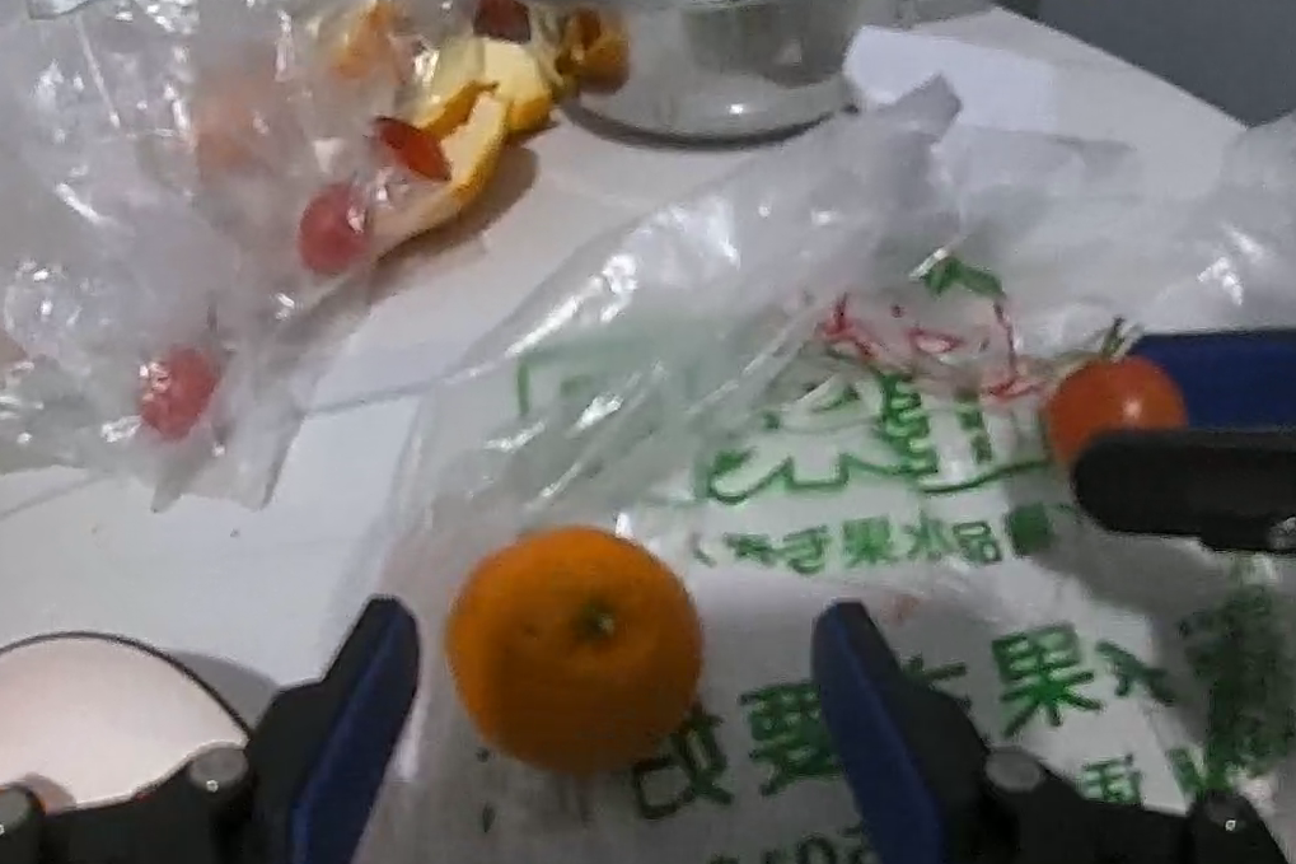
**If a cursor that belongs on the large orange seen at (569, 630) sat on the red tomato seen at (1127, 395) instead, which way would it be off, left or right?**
right

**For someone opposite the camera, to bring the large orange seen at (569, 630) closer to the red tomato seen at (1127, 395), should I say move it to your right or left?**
left

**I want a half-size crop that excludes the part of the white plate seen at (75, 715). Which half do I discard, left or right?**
left

